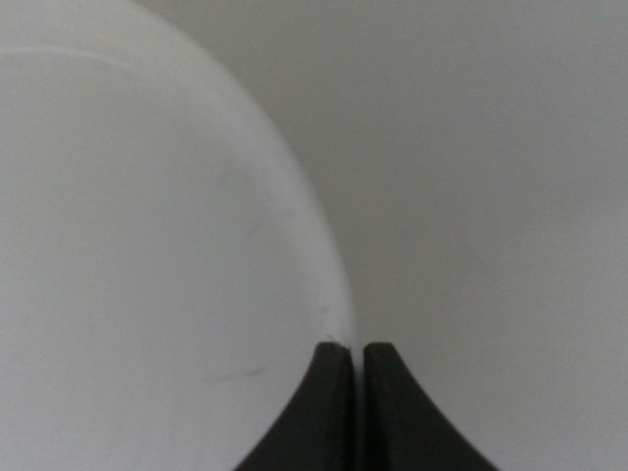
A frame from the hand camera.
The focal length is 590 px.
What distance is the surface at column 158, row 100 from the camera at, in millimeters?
Around 153 millimeters.
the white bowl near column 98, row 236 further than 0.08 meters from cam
yes
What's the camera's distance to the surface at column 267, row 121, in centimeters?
About 16.1 centimeters from the camera.
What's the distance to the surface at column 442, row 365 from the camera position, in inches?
6.1 inches from the camera.
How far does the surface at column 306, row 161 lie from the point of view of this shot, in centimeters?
15.9 centimeters or so.
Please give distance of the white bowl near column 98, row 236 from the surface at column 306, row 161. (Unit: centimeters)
Close to 5.8 centimeters.
